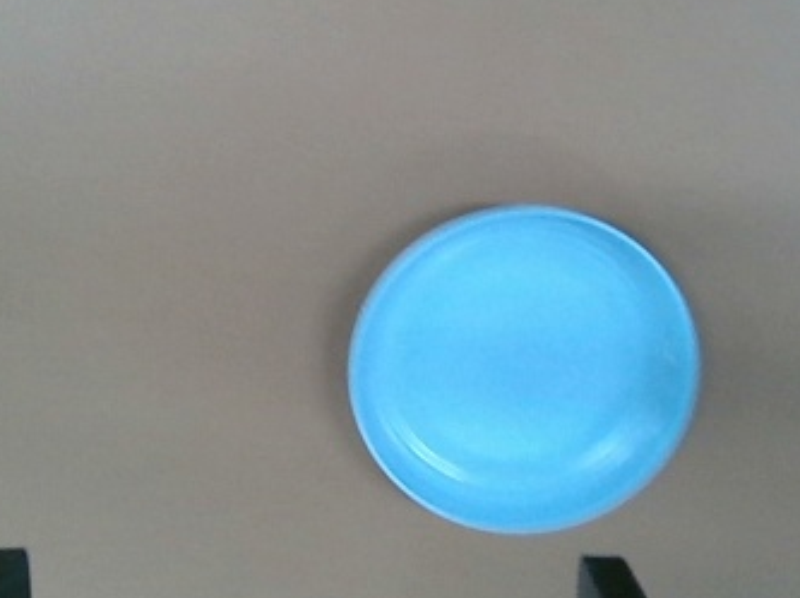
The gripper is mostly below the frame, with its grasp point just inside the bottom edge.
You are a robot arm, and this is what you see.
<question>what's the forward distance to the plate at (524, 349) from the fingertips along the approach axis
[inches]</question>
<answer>Along the tool axis, the plate at (524, 349) sits beyond the tool tip by 15.1 in.</answer>
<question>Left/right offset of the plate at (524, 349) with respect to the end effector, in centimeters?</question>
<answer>The lateral offset of the plate at (524, 349) from the gripper fingertips is 10.4 cm to the right.</answer>
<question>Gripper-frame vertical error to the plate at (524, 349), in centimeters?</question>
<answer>The gripper's vertical error to the plate at (524, 349), expressed in its own frame, is 5.3 cm down.</answer>
